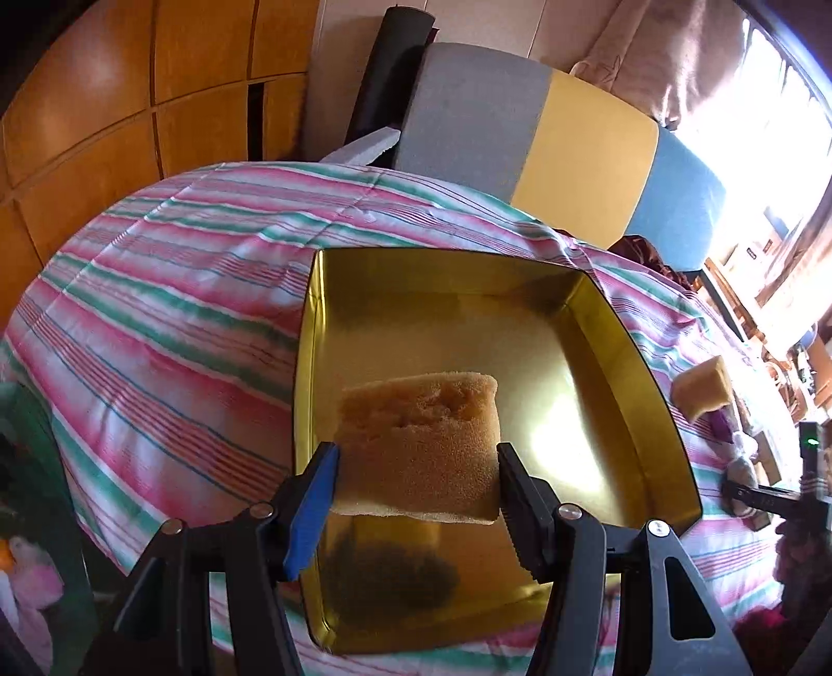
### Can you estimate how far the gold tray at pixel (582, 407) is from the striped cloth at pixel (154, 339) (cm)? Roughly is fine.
roughly 40 centimetres

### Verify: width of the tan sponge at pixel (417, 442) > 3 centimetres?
yes

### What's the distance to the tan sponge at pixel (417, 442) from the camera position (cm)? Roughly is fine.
I'd say 11 centimetres.

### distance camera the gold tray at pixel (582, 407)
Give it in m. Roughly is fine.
Roughly 0.26 metres.

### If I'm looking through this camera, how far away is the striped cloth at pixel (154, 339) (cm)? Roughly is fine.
Roughly 22 centimetres.

